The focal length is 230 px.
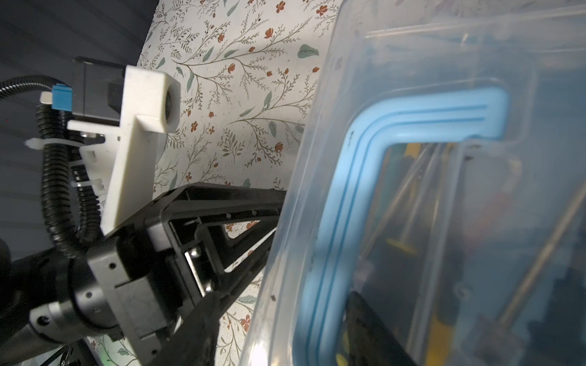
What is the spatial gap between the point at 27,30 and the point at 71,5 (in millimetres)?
94

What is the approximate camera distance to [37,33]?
40.6 centimetres

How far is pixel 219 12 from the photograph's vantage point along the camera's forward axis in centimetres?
39.3

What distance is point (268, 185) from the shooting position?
0.27m

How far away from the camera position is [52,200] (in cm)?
10.6

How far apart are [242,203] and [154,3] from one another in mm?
703

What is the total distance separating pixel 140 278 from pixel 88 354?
435mm

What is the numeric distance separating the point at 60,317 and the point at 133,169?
0.08 m

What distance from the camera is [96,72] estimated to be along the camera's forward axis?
112 mm

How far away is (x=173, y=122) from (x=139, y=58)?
533 mm

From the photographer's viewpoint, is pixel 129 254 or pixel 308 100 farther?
pixel 308 100

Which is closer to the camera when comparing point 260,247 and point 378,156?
point 378,156

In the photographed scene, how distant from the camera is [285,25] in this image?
0.31m

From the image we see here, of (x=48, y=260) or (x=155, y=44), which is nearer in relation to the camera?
(x=48, y=260)

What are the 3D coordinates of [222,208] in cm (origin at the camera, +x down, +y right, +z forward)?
(1.4, -4.1, 13.1)

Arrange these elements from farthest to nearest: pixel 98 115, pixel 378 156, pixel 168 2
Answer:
pixel 168 2, pixel 98 115, pixel 378 156

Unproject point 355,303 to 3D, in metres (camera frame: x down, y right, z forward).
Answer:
(0.042, 0.023, 0.087)

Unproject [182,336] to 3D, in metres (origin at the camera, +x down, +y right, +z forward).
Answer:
(0.044, -0.034, 0.070)

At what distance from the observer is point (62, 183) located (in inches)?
4.41

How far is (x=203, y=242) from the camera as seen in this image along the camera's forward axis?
0.418 feet

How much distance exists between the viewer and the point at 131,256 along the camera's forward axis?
0.345 feet

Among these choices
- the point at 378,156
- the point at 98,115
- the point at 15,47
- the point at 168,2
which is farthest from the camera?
the point at 168,2

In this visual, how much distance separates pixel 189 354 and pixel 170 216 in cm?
6.7
